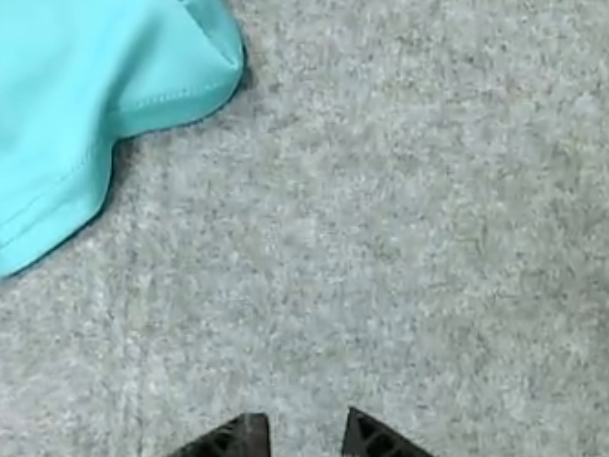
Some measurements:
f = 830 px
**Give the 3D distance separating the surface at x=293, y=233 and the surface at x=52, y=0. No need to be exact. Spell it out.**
One hundred sixteen millimetres.

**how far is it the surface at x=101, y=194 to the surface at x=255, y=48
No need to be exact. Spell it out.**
Eighty millimetres.

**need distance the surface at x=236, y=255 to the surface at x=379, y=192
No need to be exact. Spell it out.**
Fifty-seven millimetres.

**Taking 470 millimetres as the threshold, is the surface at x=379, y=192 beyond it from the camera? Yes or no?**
No.

